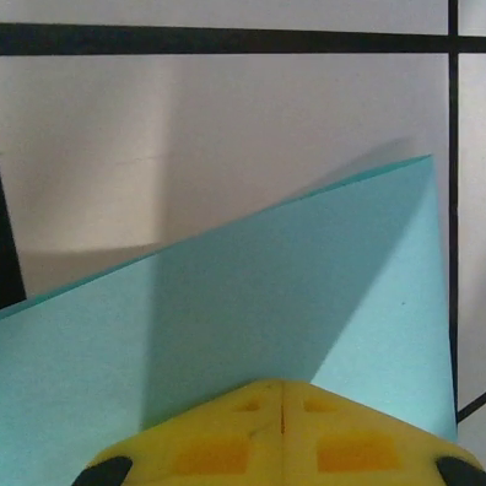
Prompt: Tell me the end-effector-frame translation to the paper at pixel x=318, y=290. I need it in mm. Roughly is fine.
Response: 8 mm to the right, 18 mm up and 13 mm forward.

